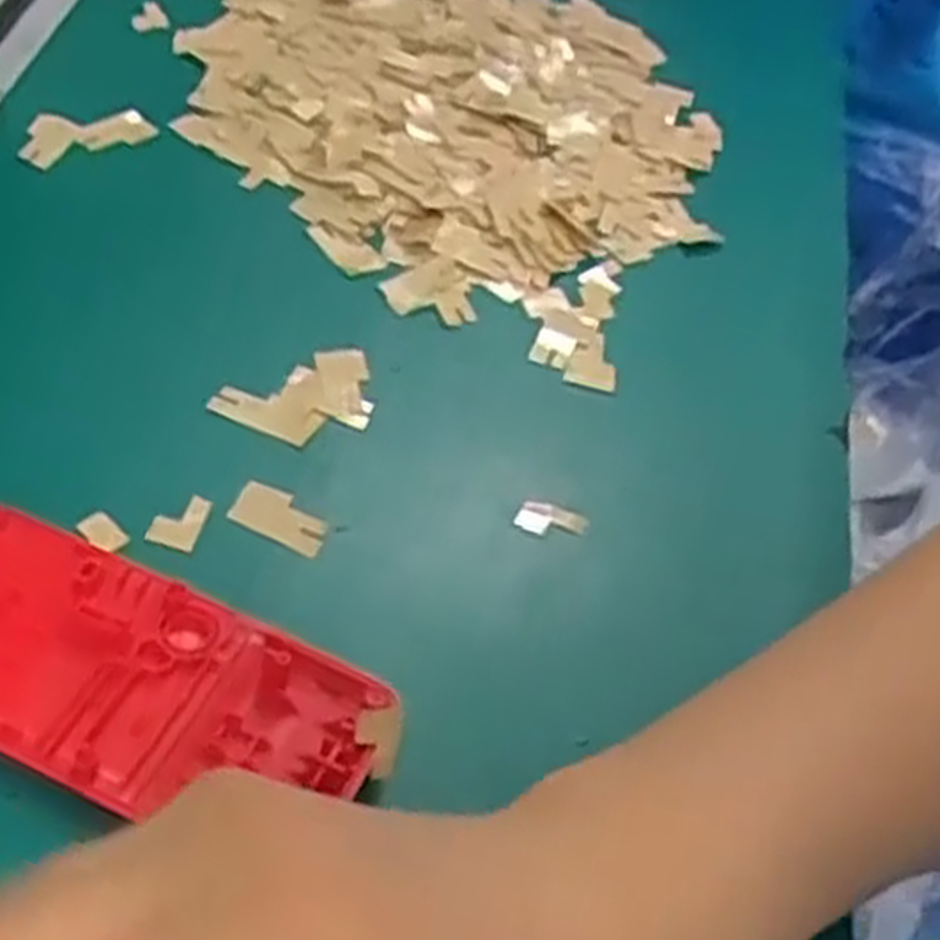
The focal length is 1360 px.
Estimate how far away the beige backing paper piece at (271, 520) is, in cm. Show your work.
Edges: (236, 497), (325, 541)
Real span ≈ 2.7 cm
Apparent span = √((325 − 236)² + (541 − 497)²) = 99 px
Depth = focal length × real span ÷ apparent span = 1360 × 2.7 ÷ 99 = 37.1 cm
